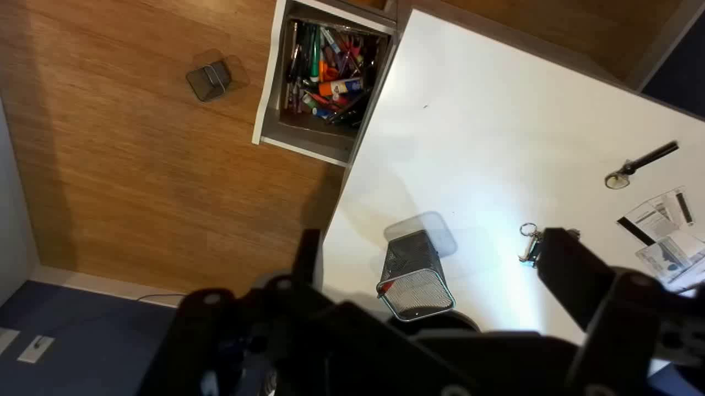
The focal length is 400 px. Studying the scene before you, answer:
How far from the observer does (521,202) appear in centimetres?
62.2

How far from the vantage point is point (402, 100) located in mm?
552

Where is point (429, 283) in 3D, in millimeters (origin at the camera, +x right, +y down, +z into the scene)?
(119, 136, 658)

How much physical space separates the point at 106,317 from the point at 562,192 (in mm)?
2094

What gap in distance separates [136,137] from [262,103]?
941 millimetres

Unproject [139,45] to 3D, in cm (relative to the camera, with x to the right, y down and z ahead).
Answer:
(-72.4, -51.8, 135.3)

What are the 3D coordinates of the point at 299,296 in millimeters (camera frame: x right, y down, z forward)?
(-15, 26, 111)

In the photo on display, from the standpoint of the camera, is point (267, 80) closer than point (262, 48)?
Yes

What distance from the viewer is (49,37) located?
1370 mm

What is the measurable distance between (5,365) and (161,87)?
53.30 inches

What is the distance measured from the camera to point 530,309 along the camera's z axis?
29.71 inches

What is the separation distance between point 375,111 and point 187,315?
0.494 meters

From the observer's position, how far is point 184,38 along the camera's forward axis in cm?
132.2

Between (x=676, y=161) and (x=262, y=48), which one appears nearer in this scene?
(x=676, y=161)

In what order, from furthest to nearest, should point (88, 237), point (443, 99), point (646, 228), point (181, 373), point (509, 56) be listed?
point (88, 237) → point (646, 228) → point (443, 99) → point (509, 56) → point (181, 373)

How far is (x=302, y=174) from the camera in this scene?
5.224ft

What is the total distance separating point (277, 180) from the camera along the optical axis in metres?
1.621

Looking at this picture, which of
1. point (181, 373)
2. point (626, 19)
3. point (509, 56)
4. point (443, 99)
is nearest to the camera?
point (181, 373)

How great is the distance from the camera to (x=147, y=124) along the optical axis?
1.526 m

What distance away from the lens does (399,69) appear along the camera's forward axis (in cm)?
52.9

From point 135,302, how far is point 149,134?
0.962 metres

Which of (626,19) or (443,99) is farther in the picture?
(626,19)

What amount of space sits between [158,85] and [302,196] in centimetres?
65.9
